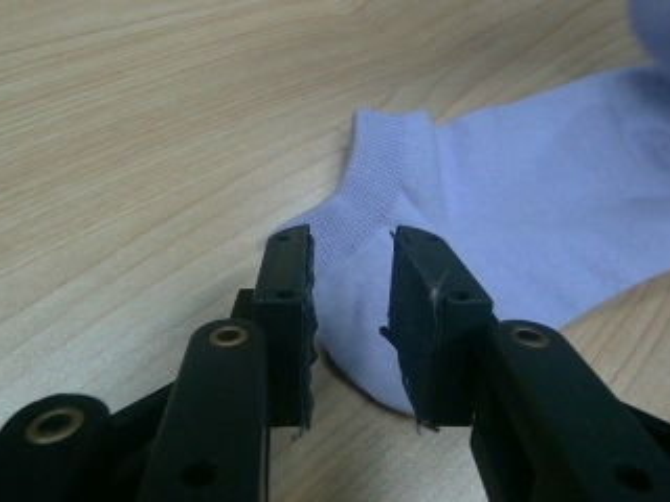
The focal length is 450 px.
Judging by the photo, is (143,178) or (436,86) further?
(436,86)

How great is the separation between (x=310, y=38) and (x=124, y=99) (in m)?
0.08

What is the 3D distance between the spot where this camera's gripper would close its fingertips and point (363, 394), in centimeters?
3.1

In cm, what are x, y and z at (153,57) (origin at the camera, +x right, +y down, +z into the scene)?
(-6.9, -7.4, 16.7)

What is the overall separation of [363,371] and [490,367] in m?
0.05

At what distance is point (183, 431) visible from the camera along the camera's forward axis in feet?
0.17

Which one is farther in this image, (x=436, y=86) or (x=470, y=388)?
(x=436, y=86)

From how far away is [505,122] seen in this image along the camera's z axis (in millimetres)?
172

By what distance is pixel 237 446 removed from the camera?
1.92 inches

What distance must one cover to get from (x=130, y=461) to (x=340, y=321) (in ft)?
0.20

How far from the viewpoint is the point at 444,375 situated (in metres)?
0.07

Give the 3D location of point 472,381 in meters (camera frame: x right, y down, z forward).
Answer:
(0.022, 0.021, 0.074)

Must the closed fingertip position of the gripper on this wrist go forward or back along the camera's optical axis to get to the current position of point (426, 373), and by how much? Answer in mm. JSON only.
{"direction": "back", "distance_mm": 36}

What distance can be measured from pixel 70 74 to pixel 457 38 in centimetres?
16.0

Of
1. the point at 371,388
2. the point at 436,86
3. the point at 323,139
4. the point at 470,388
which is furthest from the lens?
the point at 436,86

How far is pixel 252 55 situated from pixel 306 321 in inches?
5.36

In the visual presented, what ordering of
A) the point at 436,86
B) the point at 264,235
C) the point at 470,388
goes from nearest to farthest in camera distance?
1. the point at 470,388
2. the point at 264,235
3. the point at 436,86

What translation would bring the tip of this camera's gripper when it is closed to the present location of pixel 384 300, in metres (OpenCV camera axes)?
(0.009, 0.006, 0.003)

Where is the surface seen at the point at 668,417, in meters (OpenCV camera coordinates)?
(0.091, 0.046, 0.129)

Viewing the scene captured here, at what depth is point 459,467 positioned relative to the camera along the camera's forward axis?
0.11m

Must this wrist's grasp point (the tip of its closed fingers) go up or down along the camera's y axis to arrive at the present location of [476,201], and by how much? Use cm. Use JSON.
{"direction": "up", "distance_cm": 2.3}

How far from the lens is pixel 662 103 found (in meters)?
0.19

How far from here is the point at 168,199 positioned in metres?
0.14

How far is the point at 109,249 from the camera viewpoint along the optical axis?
12.6cm

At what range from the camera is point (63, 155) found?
0.14 meters

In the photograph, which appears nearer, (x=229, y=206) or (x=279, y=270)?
(x=279, y=270)

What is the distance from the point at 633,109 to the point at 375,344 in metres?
0.15
